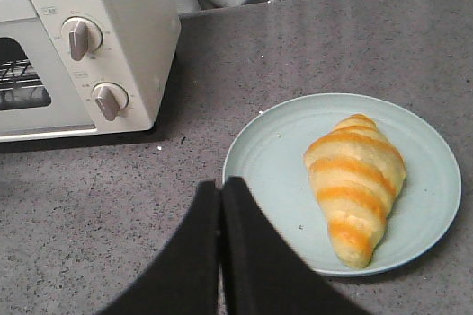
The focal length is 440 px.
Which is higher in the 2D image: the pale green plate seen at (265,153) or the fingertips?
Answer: The pale green plate seen at (265,153) is higher in the 2D image.
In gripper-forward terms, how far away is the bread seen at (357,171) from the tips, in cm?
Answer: Roughly 21.2 cm.
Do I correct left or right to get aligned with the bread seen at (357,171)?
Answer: Should be right.
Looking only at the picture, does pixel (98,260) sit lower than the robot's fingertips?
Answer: Yes.
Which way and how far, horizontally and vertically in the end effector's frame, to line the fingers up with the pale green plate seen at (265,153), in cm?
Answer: You'd move 4.6 cm right and 14.3 cm down.
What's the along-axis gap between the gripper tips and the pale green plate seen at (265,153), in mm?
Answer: Still 295 mm.
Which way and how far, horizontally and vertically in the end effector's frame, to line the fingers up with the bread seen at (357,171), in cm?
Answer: Go 11.1 cm right and 11.5 cm down.
